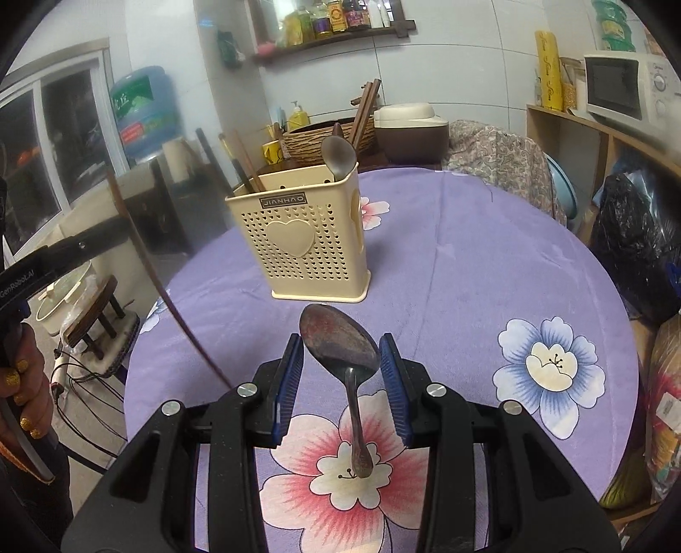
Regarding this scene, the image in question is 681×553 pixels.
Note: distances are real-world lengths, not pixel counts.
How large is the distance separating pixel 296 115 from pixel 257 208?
106.7cm

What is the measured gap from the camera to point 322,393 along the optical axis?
23.2 cm

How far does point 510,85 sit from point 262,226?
1.263 m

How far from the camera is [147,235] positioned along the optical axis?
946mm

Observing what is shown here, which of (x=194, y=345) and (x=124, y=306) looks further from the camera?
(x=124, y=306)

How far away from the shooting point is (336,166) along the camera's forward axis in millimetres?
222

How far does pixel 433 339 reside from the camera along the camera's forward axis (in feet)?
0.834

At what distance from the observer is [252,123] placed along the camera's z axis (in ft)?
3.368

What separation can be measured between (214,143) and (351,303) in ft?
3.190

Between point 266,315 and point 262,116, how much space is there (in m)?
1.166

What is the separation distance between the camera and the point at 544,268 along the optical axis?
286 mm

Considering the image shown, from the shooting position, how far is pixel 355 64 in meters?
0.904

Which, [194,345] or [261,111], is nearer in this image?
[194,345]

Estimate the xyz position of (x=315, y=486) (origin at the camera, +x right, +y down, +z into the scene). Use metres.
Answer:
(-0.021, 0.172, 0.160)

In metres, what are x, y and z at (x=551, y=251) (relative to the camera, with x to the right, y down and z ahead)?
(0.324, -0.036, 0.306)

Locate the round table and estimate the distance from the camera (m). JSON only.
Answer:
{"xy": [490, 255], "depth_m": 0.333}

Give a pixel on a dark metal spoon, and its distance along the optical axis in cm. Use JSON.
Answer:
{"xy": [341, 340], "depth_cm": 12.1}

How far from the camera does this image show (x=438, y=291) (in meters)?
0.304

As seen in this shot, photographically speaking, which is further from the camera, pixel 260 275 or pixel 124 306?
pixel 124 306
